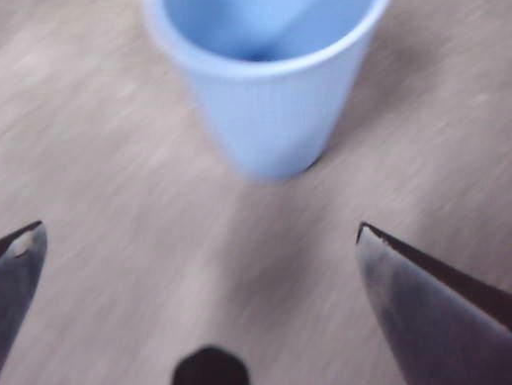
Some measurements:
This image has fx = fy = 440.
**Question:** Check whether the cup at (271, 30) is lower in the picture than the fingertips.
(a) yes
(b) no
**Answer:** (b) no

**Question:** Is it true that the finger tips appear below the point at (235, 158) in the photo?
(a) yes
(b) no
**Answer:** (a) yes

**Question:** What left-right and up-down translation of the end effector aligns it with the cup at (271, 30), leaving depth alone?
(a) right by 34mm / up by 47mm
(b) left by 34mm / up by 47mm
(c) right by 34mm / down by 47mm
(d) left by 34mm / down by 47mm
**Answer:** (a) right by 34mm / up by 47mm

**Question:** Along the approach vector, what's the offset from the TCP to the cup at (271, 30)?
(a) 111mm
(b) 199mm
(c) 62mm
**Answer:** (a) 111mm

